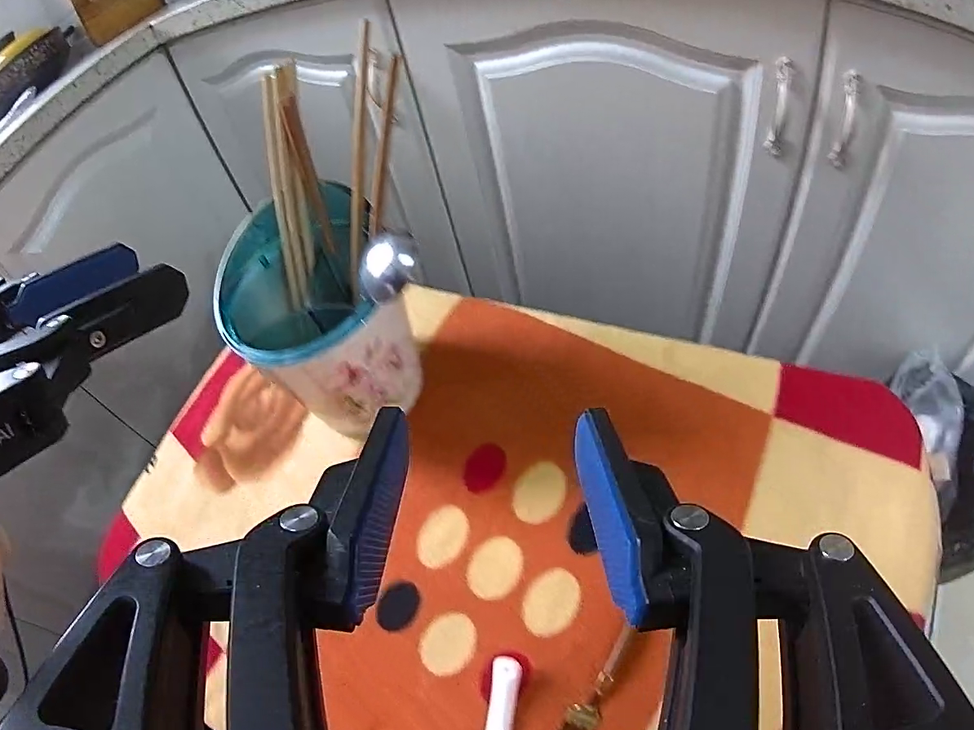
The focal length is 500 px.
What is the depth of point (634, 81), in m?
0.449
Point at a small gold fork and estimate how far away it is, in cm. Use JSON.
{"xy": [582, 719], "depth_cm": 19.5}
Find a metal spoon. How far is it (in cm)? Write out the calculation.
Position in the image: (391, 263)
Endpoints: (389, 232), (389, 300)
Size in pixels = 300 - 232 = 68 px
Actual size ≈ 3.6 cm
Depth = focal length × actual size / size in pixels = 500 × 3.6 / 68 = 26.5 cm
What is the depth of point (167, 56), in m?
0.630
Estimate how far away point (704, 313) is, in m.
0.656
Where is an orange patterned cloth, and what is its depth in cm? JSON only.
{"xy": [794, 454], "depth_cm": 27.2}
